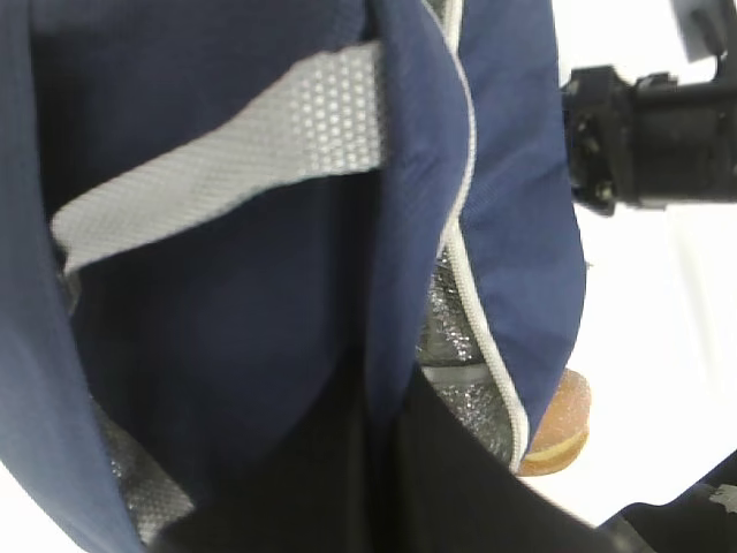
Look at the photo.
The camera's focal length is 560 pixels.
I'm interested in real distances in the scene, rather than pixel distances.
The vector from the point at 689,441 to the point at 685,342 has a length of 8.4 cm.
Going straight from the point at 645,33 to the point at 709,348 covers 27.3 cm.
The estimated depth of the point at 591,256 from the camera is 43.7 cm.
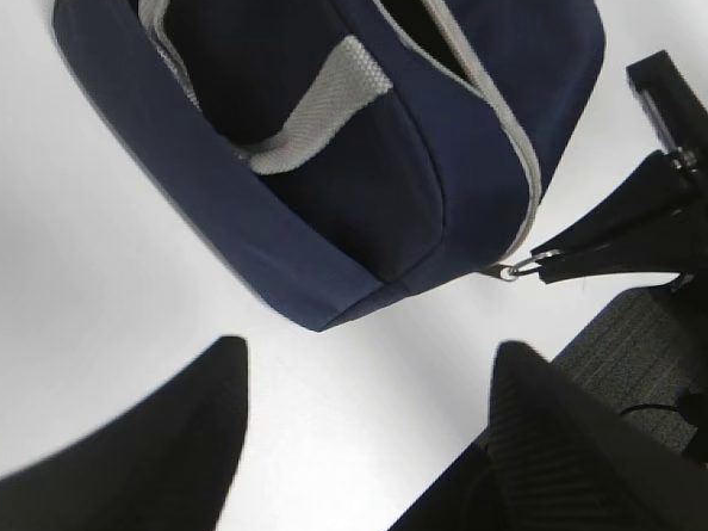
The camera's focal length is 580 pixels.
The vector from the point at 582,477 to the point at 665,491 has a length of 1.3 cm.
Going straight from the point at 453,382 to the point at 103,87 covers 28.1 cm.
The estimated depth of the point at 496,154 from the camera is 20.3 cm.
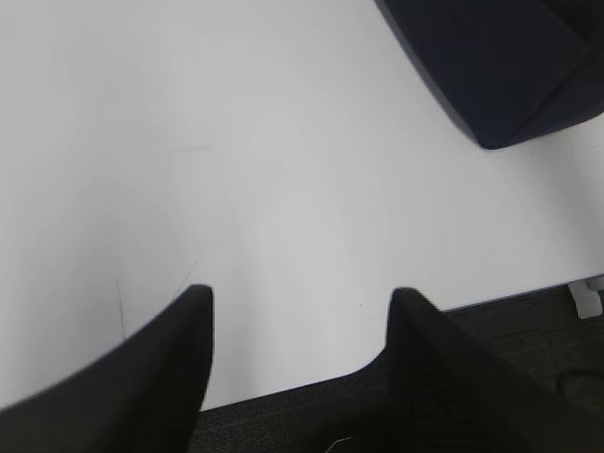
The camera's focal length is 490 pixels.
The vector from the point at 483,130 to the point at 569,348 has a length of 91.9 cm.
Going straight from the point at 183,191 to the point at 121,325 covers 10.3 cm.
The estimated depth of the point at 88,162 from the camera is 36.5 cm.
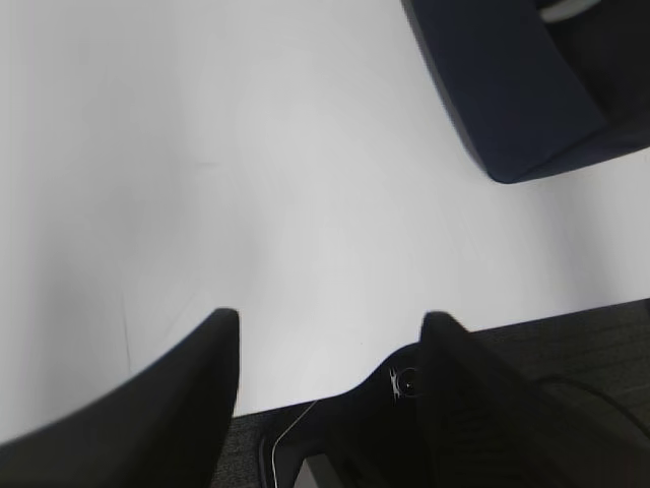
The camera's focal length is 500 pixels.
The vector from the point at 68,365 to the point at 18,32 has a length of 25.5 cm.
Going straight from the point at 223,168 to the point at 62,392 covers 19.2 cm.
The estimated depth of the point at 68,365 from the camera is 34.9 cm.
